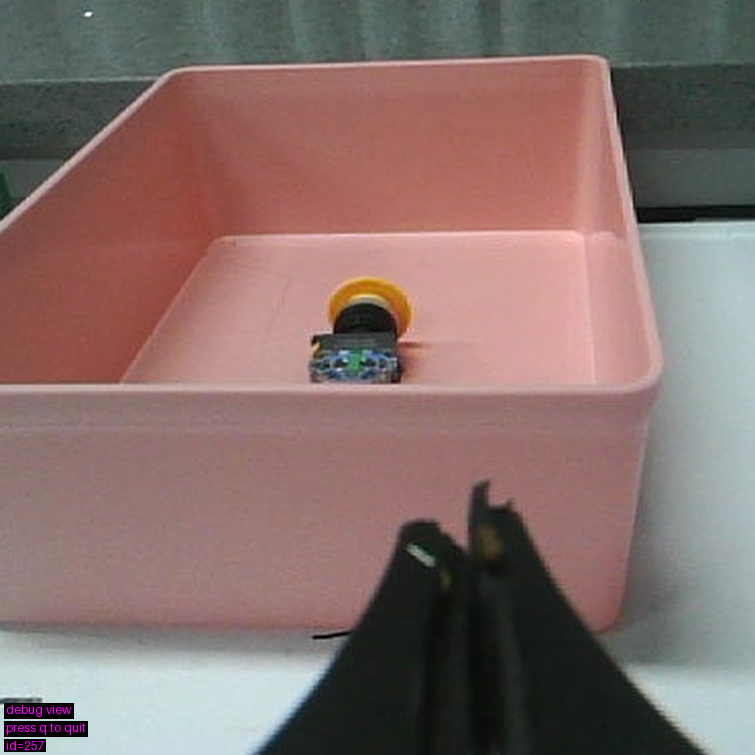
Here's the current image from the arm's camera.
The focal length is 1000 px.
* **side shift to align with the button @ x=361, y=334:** 0.042 meters to the left
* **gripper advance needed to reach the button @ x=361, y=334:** 0.304 meters
